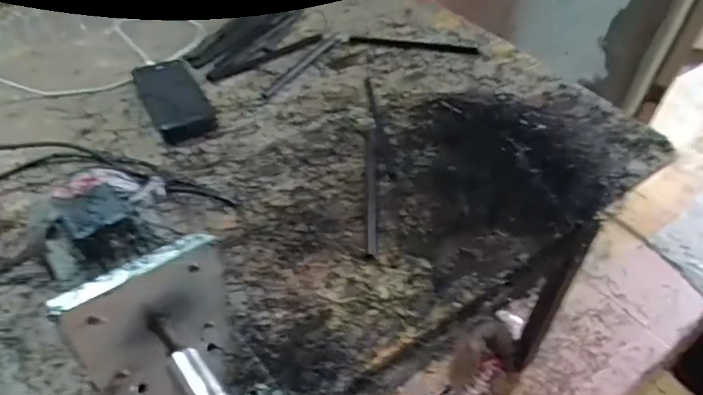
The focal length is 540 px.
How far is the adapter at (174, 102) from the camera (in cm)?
70.8
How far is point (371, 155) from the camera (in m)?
0.65
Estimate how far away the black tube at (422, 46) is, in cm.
86.1
